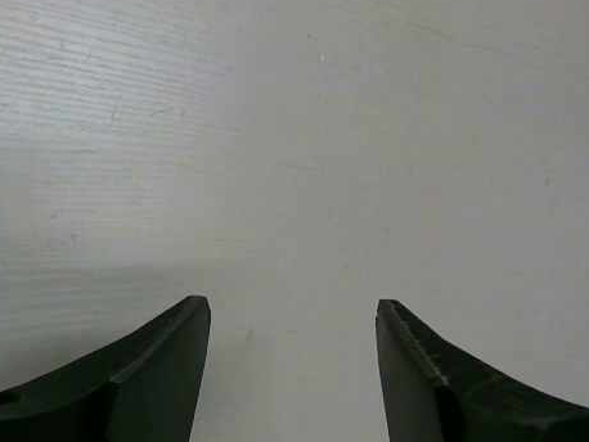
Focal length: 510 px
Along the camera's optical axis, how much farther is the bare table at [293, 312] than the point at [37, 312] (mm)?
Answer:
~61 mm
